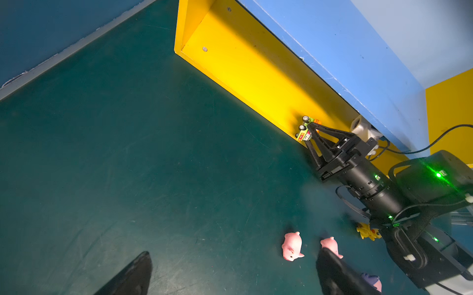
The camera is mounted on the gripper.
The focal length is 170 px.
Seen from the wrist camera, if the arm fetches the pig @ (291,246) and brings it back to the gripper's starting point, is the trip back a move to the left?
Yes
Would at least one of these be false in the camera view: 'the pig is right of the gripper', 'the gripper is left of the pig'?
No
